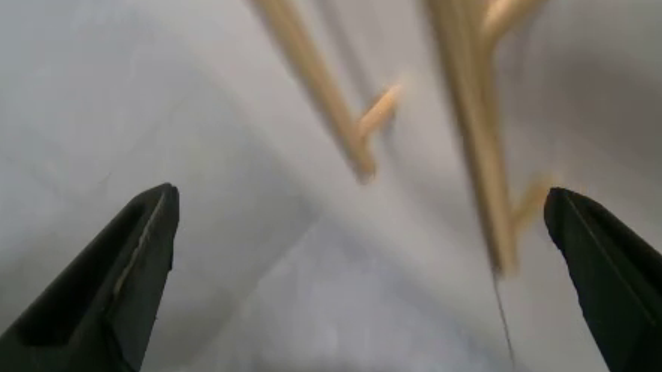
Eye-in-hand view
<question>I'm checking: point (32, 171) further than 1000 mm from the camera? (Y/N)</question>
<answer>N</answer>
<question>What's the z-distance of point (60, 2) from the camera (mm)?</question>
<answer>Roughly 448 mm</answer>
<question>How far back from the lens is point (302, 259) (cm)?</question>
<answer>Roughly 86.4 cm</answer>
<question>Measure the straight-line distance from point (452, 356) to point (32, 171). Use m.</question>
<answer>Roughly 0.593 m</answer>
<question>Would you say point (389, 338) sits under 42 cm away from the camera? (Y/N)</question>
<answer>N</answer>
